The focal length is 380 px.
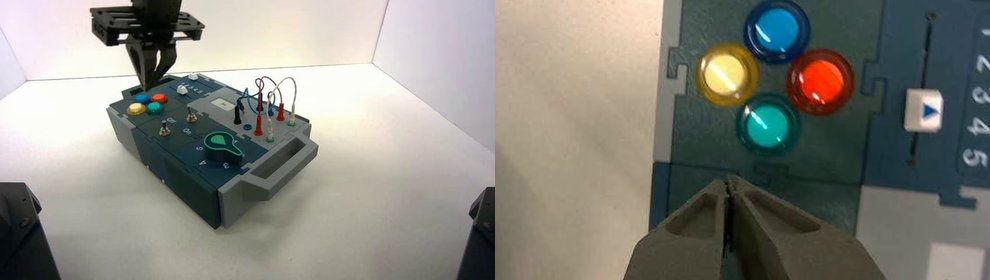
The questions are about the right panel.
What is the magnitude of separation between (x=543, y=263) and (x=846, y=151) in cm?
27.2

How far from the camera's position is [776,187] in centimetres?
20.3

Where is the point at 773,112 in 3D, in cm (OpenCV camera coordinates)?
(1.5, -1.4, 19.1)

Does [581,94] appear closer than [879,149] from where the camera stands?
No

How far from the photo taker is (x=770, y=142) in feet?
0.634

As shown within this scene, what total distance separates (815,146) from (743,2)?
0.268 feet

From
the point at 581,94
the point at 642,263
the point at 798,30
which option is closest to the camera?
the point at 642,263

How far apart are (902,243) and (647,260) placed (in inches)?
6.47

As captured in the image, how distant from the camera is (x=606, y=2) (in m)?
0.282

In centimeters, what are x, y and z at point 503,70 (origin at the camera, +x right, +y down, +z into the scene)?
(-19.9, -5.8, 29.6)

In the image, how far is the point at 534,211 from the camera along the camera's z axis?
1.016 feet

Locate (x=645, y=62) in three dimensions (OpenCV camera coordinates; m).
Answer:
(-0.075, -0.060, 0.286)

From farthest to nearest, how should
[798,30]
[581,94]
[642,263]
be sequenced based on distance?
[581,94] → [798,30] → [642,263]

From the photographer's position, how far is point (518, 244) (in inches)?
12.41

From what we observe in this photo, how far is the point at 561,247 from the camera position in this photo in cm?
31.2

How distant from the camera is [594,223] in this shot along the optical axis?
1.007 ft

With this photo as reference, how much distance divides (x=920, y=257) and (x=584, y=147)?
24.3 cm

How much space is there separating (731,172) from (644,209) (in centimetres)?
12.8

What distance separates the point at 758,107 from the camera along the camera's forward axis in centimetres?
19.2

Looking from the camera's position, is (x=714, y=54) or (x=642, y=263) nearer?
(x=642, y=263)

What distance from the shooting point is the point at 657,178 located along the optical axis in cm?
20.8

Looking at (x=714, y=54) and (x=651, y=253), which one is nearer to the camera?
(x=651, y=253)

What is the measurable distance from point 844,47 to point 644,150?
174 mm
